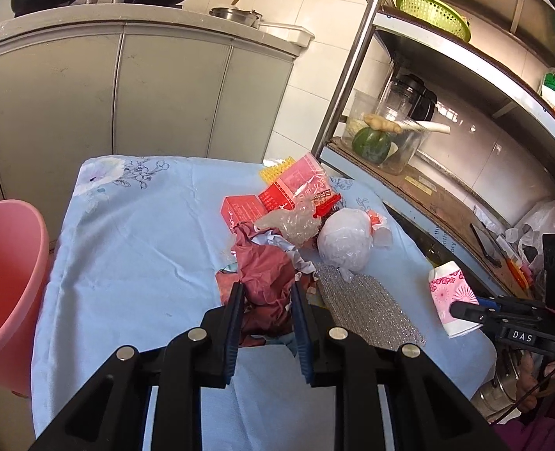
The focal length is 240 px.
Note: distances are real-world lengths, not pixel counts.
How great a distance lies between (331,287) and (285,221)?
86 mm

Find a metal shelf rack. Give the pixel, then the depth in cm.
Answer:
(392,187), 50.3 cm

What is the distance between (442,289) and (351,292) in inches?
4.18

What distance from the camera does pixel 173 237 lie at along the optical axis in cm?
24.0

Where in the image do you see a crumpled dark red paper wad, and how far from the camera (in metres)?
(266, 273), 0.120 metres

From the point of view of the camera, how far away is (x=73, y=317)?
131 millimetres

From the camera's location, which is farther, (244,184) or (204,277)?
(244,184)

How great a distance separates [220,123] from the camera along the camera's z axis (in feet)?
2.879

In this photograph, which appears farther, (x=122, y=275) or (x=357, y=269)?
(x=357, y=269)

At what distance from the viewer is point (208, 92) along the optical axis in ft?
2.423

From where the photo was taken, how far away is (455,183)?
70.3 cm

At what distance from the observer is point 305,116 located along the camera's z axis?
1020 millimetres

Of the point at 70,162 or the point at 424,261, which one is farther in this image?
the point at 70,162

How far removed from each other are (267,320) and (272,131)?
1160 millimetres

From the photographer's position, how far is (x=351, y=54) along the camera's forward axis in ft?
1.473

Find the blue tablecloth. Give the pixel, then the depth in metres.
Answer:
(134,245), 0.212 metres

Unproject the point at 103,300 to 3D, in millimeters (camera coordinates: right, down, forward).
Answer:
(-145, 62, 156)

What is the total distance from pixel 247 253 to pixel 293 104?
1.079 meters

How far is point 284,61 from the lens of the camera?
890 millimetres

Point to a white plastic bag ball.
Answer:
(344, 244)

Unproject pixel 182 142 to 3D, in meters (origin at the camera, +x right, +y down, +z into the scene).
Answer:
(-0.345, -0.303, 0.795)
